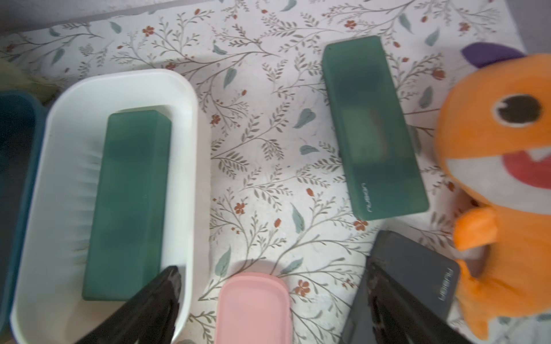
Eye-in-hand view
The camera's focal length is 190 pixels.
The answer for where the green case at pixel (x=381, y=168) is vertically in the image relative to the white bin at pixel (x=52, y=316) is up.
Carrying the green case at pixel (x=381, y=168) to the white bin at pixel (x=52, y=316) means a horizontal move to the left in the frame.
